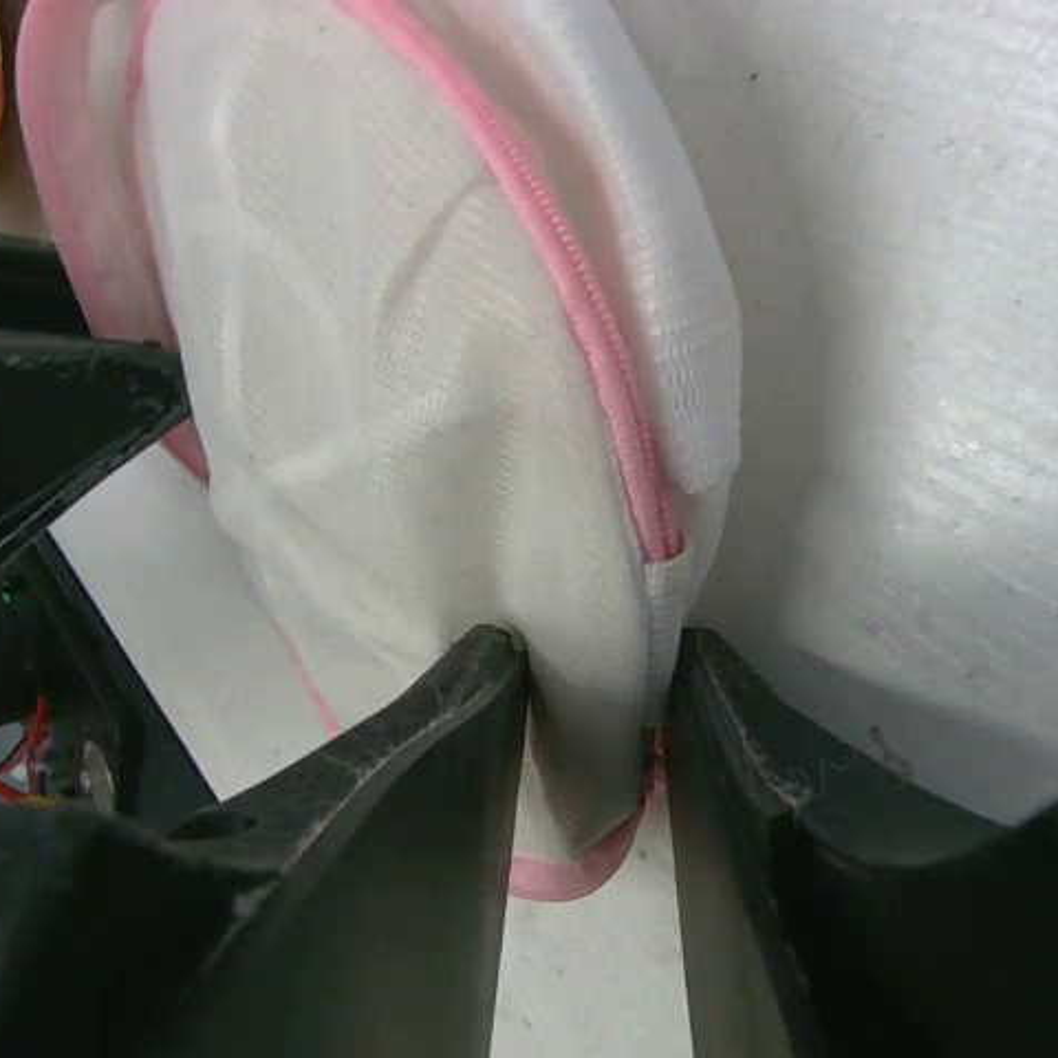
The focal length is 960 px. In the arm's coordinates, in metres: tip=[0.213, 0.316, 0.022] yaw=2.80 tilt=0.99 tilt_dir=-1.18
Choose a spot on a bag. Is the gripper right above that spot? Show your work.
Bag: pixel (369, 186)
Where the gripper would land: (593, 644)
Error right in the image ~ -0.013 m
Error up in the image ~ 0.066 m
Image right, in the arm's axes = (cos(yaw), sin(yaw)) = (cos(2.80), sin(2.80)) = (-0.942, 0.335)
Image up, in the arm's axes = (-sin(yaw), cos(yaw)) = (-0.335, -0.942)
Move = error right * image right + error up * image up = -0.013 * (-0.942, 0.335) + 0.066 * (-0.335, -0.942) = (-0.010, -0.067) m
New position = tip + move = (0.213, 0.316) + (-0.010, -0.067) = (0.203, 0.249) m
Length of the move = sqrt((-0.010)**2 + (-0.067)**2) = 0.068 m
Lined up (within 0.02 m)? 0.068 >= 0.02, so no
